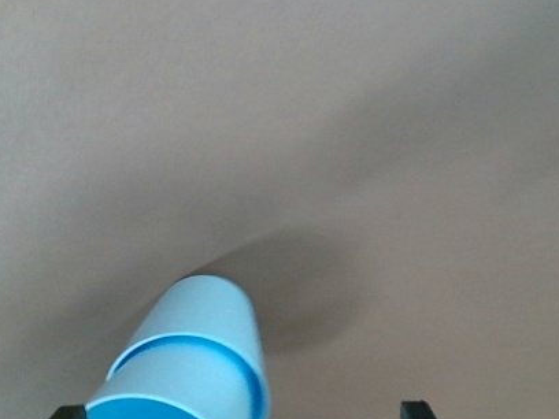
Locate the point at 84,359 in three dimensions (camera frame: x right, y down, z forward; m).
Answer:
(-0.120, 0.092, 0.324)

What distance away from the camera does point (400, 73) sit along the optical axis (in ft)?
0.904

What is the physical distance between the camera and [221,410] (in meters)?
0.186

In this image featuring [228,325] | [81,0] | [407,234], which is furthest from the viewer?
[407,234]

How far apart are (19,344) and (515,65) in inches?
12.81

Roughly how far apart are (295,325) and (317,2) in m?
0.182

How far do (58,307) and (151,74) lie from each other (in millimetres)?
149

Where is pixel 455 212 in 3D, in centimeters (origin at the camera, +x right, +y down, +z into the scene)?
(10.0, 0.2, 29.9)

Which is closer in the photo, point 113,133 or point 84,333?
point 113,133

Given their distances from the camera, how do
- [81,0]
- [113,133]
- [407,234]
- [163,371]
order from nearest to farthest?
1. [163,371]
2. [81,0]
3. [113,133]
4. [407,234]

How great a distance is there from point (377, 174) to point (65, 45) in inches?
6.93

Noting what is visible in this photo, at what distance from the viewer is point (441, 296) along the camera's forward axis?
31.5cm

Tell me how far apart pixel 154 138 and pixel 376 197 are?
0.125m

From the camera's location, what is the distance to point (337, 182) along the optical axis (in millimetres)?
293

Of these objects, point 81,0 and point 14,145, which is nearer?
point 81,0

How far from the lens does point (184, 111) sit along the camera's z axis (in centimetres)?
28.0

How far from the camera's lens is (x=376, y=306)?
31.7 centimetres

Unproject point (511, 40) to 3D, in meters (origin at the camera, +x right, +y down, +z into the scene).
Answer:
(0.119, -0.087, 0.271)

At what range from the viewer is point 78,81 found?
0.900 feet

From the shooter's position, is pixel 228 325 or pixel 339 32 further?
pixel 339 32

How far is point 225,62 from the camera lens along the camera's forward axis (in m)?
0.273

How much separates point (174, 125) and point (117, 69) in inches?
1.58

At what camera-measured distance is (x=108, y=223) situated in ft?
0.978
